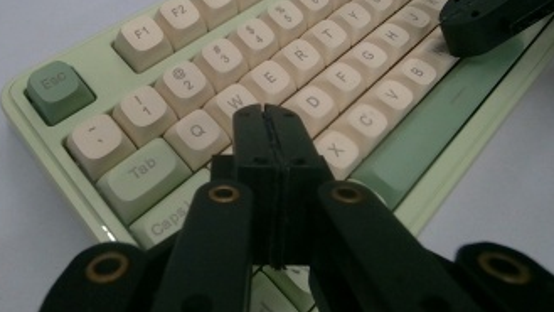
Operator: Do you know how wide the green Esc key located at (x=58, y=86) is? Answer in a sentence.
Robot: The green Esc key located at (x=58, y=86) measures 1.9 centimetres across.
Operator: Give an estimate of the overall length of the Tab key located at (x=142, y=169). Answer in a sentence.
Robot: The real-world length of the Tab key located at (x=142, y=169) comes to approximately 2.6 centimetres.
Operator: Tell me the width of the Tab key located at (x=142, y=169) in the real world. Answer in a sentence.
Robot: The real-world width of the Tab key located at (x=142, y=169) is close to 1.7 centimetres.
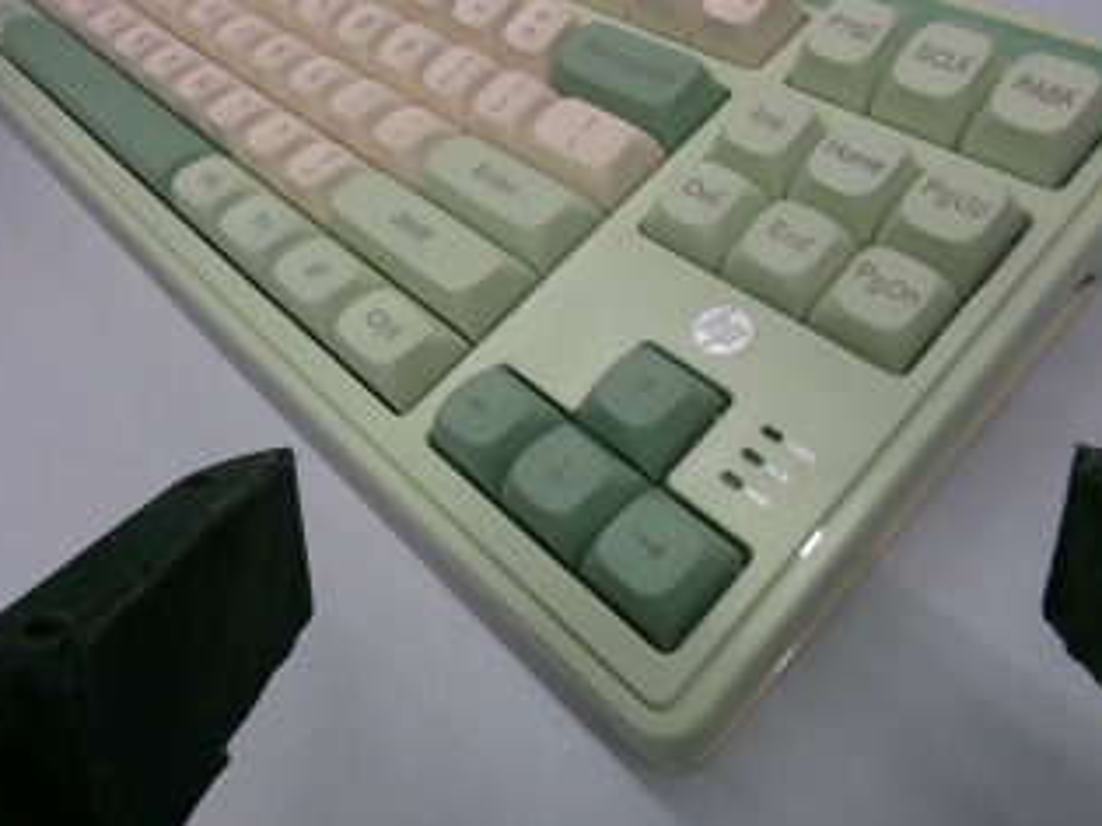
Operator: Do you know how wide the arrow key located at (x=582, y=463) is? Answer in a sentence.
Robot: The arrow key located at (x=582, y=463) measures 1.7 centimetres across.
